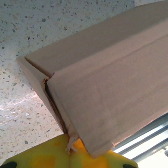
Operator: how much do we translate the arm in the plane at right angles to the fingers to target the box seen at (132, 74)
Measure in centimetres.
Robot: right 2.9; up 4.1
